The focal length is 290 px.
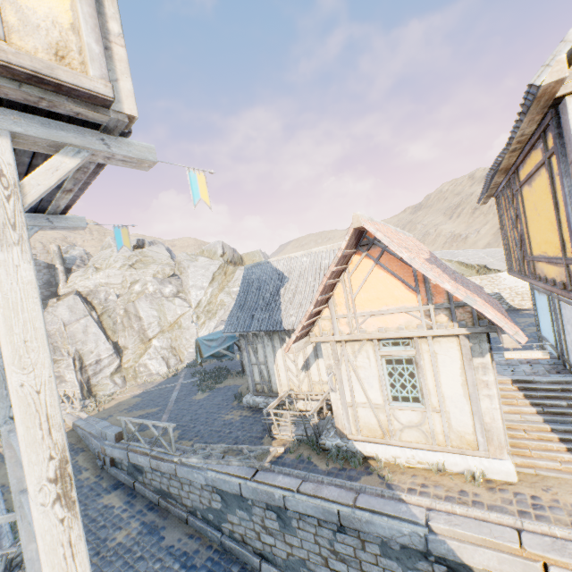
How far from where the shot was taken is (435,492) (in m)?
6.34

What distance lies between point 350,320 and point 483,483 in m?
4.55

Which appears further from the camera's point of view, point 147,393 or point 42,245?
point 42,245

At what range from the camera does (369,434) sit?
7.95 meters

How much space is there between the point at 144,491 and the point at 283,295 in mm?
8889

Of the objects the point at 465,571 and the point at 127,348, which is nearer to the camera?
the point at 465,571

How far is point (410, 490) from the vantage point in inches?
256

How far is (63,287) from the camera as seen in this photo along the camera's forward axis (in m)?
34.1

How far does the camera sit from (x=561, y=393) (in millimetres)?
7148

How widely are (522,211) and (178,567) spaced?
13040 mm

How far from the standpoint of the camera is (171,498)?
31.8 ft

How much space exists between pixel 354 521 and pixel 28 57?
852cm

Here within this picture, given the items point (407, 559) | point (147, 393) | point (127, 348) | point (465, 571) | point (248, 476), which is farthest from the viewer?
point (127, 348)

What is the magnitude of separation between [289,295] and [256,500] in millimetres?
7181

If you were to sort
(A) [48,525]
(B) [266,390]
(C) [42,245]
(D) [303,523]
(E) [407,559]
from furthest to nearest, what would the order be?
(C) [42,245] → (B) [266,390] → (D) [303,523] → (E) [407,559] → (A) [48,525]

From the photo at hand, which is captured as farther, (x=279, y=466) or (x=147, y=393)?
(x=147, y=393)

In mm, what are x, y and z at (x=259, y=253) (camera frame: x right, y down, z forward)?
(-3906, -4833, 42375)

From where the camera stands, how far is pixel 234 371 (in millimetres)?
19031

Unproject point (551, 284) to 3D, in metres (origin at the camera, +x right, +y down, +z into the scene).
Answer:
(5.28, -0.03, 5.68)

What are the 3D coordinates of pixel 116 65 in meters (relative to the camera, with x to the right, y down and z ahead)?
(-1.58, -2.05, 2.66)

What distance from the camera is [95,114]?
8.27 ft

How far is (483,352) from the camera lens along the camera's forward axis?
6.39 meters

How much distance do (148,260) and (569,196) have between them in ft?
139
